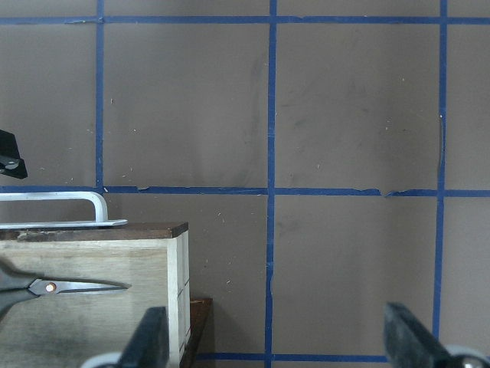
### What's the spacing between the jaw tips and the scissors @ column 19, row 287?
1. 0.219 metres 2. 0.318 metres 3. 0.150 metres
2

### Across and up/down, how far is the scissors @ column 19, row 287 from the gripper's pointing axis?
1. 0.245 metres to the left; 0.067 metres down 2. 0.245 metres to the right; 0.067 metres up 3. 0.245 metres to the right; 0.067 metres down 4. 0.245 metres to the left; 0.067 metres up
1

